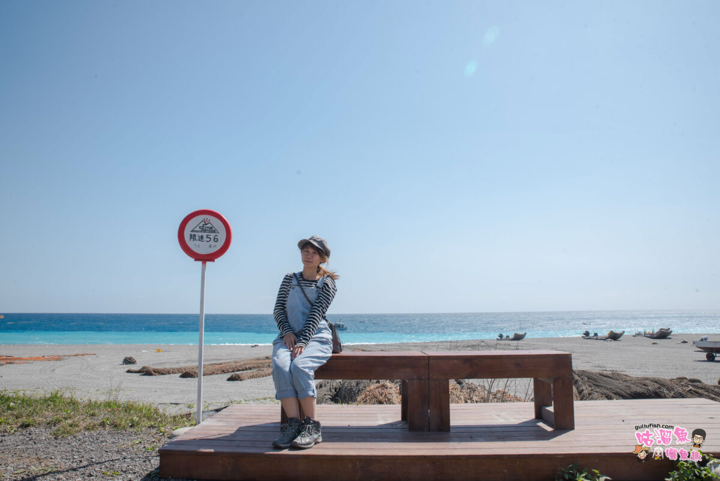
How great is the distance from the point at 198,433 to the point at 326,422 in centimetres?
111

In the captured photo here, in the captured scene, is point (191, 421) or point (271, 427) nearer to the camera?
point (271, 427)

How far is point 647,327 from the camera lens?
68.5 metres

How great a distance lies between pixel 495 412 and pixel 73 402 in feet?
18.6

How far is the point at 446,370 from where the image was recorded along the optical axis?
3.53 m

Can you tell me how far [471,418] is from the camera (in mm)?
3988

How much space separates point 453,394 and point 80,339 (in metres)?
45.7

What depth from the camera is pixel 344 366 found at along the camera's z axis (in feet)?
11.5

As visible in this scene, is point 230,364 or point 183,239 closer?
point 183,239

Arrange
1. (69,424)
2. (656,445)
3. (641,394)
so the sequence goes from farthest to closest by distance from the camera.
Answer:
(641,394), (69,424), (656,445)

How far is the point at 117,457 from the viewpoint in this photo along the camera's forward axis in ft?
12.2

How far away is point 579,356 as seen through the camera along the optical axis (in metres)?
17.5

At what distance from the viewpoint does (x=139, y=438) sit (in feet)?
14.1

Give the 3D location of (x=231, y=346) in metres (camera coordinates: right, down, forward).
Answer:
(-9.29, 7.66, 29.94)

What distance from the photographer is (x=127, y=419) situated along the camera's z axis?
4.87 m

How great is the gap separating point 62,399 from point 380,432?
5.19m

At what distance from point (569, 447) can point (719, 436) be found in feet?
4.38

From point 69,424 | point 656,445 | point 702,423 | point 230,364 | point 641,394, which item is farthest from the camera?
point 230,364

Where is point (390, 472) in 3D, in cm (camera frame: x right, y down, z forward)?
(22, 162, 289)

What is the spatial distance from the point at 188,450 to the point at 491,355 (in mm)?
2471

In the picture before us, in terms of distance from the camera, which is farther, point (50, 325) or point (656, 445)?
point (50, 325)

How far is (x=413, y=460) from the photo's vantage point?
9.46 ft

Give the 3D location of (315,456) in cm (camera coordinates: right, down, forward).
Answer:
(-31, 151, 290)
